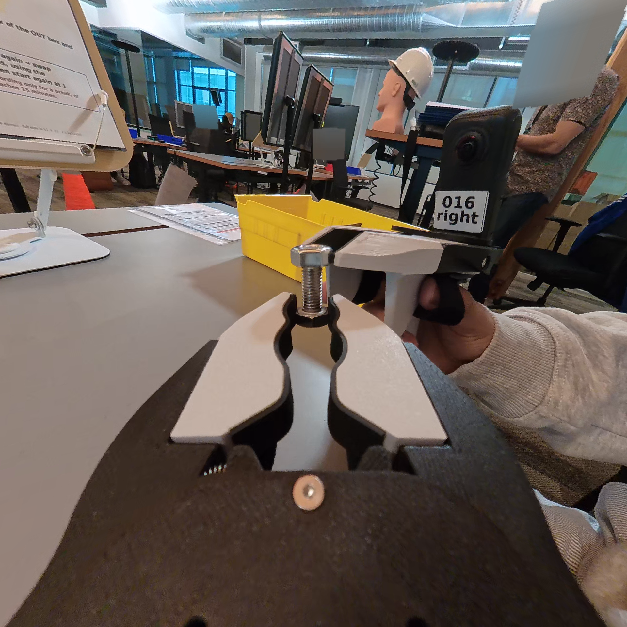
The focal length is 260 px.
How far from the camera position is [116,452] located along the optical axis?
0.060 meters

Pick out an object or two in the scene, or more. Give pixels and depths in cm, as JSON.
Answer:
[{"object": "silver hex-head bolt", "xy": [311, 271], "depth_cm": 11.9}, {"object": "yellow bin", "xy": [271, 231], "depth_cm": 41.8}, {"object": "dark nut", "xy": [311, 319], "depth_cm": 12.3}, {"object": "grey table", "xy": [136, 305], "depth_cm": 30.7}, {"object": "plastic-sleeved sheet", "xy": [193, 217], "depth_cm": 65.3}, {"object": "document stand", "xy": [51, 102], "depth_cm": 29.7}]

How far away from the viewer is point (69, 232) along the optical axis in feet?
1.443

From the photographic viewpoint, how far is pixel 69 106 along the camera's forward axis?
1.020 ft

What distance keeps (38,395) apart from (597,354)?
0.448 meters

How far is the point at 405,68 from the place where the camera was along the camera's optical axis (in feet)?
4.422

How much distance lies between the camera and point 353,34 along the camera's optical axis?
4329 mm

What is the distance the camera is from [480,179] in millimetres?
185

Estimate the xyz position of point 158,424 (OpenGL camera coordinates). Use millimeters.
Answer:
(-39, -28, -66)

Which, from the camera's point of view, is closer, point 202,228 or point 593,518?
point 593,518

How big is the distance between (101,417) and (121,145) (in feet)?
1.198

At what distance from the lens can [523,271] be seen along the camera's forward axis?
3.372 metres

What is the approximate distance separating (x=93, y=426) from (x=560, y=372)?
361 millimetres

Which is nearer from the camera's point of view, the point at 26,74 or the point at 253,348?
the point at 253,348

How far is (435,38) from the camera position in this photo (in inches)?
157.04

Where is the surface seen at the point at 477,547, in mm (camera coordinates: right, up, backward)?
(27, -38, -43)

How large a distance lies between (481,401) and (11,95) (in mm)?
562

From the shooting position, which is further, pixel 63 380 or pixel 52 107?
pixel 52 107
